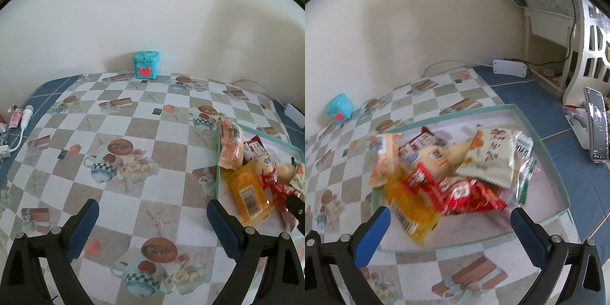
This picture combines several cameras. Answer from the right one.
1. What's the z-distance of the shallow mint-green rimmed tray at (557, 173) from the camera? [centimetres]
18.9 centimetres
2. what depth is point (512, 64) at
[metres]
0.410 metres
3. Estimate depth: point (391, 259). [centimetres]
16.1 centimetres
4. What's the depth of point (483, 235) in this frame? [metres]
0.177 metres
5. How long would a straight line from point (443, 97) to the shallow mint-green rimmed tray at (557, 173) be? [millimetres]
327 millimetres
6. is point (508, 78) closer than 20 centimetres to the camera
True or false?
false
